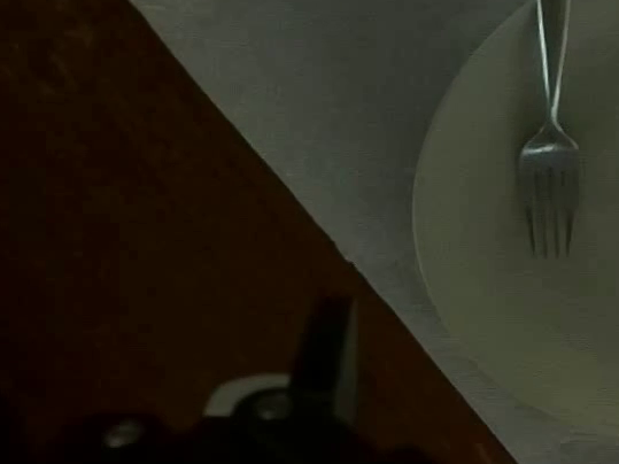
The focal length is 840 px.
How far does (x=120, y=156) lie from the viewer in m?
0.386

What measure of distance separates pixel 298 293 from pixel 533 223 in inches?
4.66

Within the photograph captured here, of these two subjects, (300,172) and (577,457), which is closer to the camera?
(300,172)

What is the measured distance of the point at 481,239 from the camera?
0.346m

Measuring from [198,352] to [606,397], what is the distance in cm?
19.9

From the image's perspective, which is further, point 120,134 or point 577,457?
point 577,457

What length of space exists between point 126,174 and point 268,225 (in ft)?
0.217

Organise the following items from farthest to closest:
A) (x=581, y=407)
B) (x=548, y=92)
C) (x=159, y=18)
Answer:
(x=581, y=407) → (x=159, y=18) → (x=548, y=92)

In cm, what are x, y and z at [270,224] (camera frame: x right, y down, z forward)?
(-1.7, -0.3, 38.6)

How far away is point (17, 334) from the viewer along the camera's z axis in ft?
1.468

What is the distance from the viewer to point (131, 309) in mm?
426

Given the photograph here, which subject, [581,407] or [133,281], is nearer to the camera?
[581,407]

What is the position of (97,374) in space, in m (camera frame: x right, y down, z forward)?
(-0.107, 0.074, 0.451)

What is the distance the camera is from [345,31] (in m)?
0.335

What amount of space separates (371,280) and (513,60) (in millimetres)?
127

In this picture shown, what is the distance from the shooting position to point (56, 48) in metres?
0.368

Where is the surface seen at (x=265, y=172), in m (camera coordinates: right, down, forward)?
(-0.018, -0.026, 0.374)

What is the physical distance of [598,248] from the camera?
34.9 centimetres

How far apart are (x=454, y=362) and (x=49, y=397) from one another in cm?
21.5

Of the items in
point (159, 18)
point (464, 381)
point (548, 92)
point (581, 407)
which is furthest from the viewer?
point (464, 381)

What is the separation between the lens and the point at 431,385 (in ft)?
1.347

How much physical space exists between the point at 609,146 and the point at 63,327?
0.279 m

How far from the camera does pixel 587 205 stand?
34.1cm
